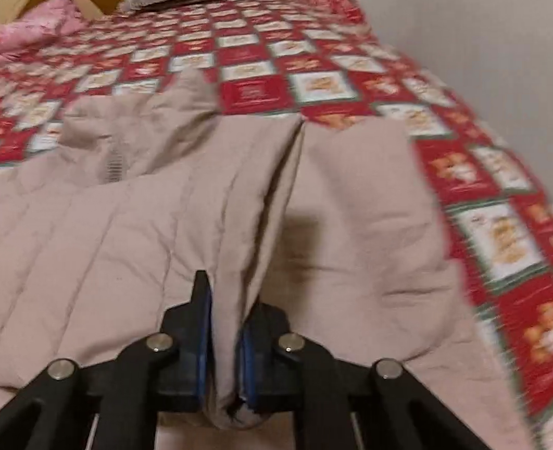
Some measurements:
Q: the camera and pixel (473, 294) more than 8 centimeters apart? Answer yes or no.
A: yes
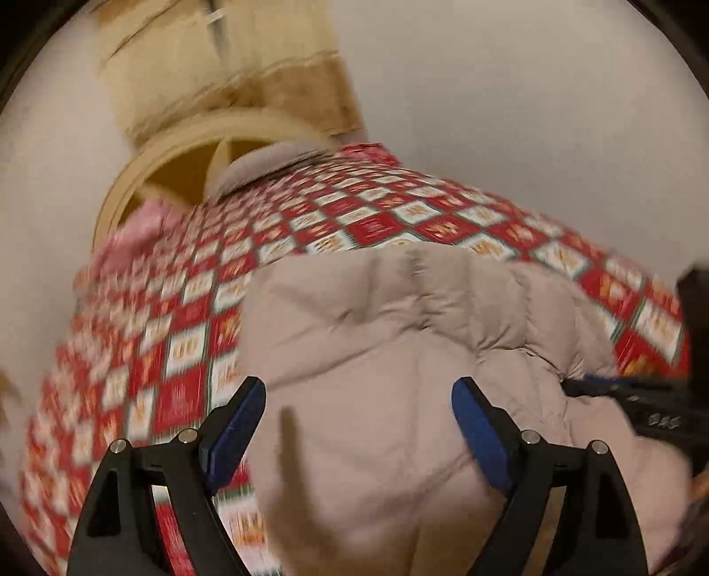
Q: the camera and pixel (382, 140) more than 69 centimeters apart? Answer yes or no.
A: yes
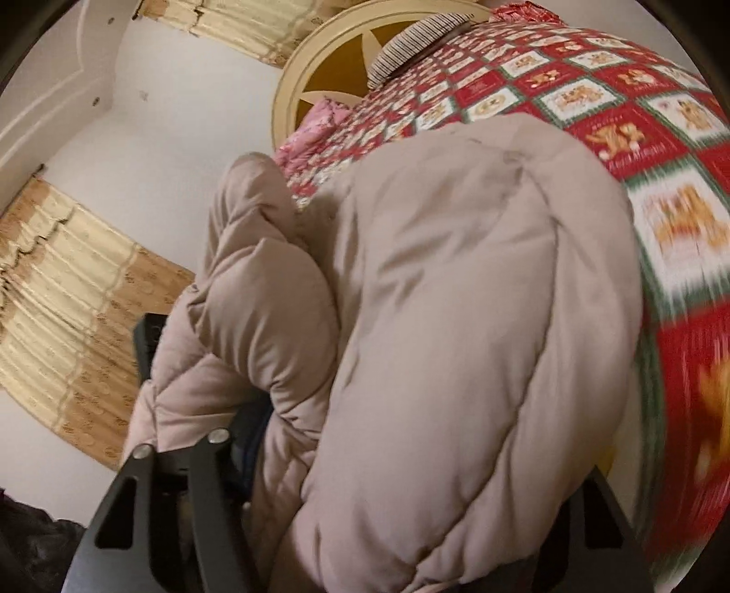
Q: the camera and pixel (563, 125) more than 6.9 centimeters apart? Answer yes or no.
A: yes
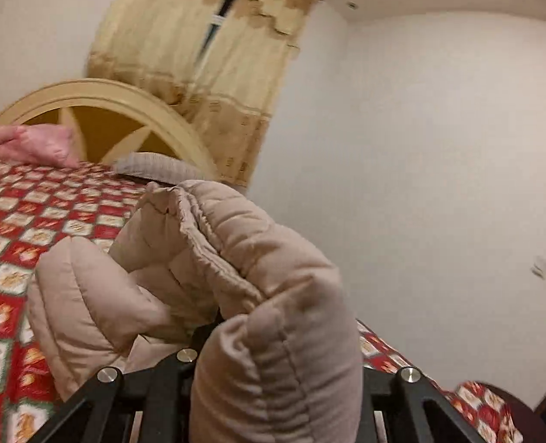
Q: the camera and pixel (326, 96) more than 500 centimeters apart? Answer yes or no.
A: no
